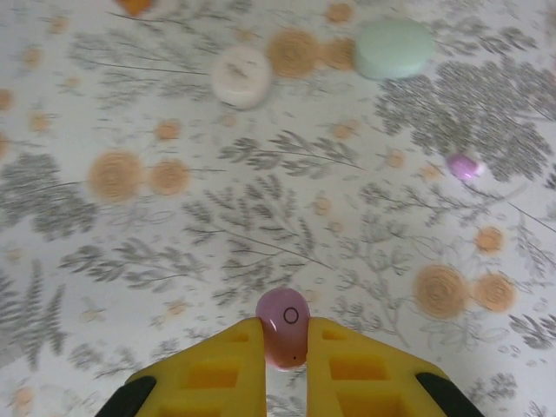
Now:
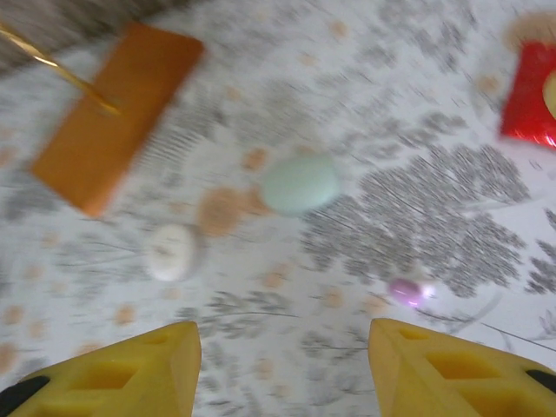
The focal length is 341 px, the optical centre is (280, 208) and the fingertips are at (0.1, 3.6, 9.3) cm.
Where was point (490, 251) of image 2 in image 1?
[527, 152]
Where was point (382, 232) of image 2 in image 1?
[449, 115]
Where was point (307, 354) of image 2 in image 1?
[364, 201]
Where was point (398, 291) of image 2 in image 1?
[459, 163]
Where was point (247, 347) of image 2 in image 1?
[307, 185]
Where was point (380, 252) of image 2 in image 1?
[443, 131]
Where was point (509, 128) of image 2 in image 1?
out of view
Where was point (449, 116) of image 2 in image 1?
[524, 34]
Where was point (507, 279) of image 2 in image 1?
[534, 175]
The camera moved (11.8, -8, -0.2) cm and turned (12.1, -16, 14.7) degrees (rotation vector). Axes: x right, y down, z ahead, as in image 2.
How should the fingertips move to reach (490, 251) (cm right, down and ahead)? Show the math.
In image 1: (527, 152)
Lens distortion: small
With the camera's turn undone = (527, 152) rotated by (-12.1, 16, -14.7) degrees = (677, 129)
Parallax in x = 677 - 490 = 187 px
Pixels from centre = 677 - 280 = 397 px
Depth = (focal length * move right - pixels from centre * move ahead) / parallax = (341 * 11.8 - 397 * (-0.2)) / 187 = (4023.8 - (-79.4)) / 187 = 4103.2 / 187 = 21.9 cm
Right of the camera ~ 13.7 cm
Down from the camera ~ 2.8 cm
Offset = (right, down, depth) - fingertips = (13.7, 2.8, 21.9) - (0.1, 3.6, 9.3) = (13.6, -0.8, 12.6) cm
If I closed now, would that point be between the fingertips? no
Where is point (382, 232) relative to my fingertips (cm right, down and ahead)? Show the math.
In image 1: (449, 115)
Lens distortion: small
With the camera's turn undone = (449, 115) rotated by (-12.1, 16, -14.7) degrees = (549, 121)
Parallax in x = 549 - 382 = 167 px
Pixels from centre = 549 - 280 = 269 px
Depth = (focal length * move right - pixels from centre * move ahead) / parallax = (341 * 11.8 - 269 * (-0.2)) / 167 = (4023.8 - (-53.8)) / 167 = 4077.6 / 167 = 24.4 cm
Right of the camera = (x - centre x) * depth / focal length = (382 - 280) * 24.4 / 341 = 7.3 cm
Down from the camera = (y - centre y) * depth / focal length = (232 - 208) * 24.4 / 341 = 1.7 cm
Offset = (right, down, depth) - fingertips = (7.3, 1.7, 24.4) - (0.1, 3.6, 9.3) = (7.2, -1.9, 15.1) cm
If I closed now, would that point be between the fingertips? no
